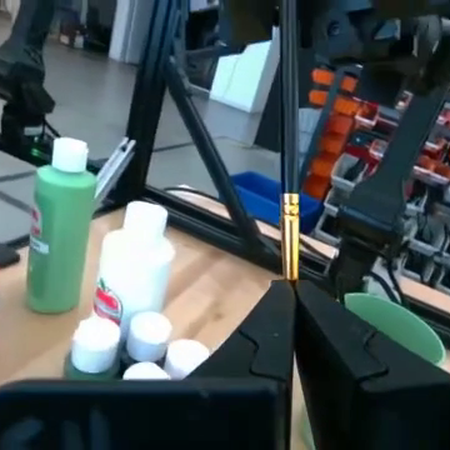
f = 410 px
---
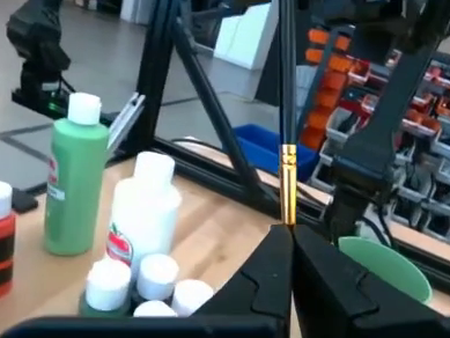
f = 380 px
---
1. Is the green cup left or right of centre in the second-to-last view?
right
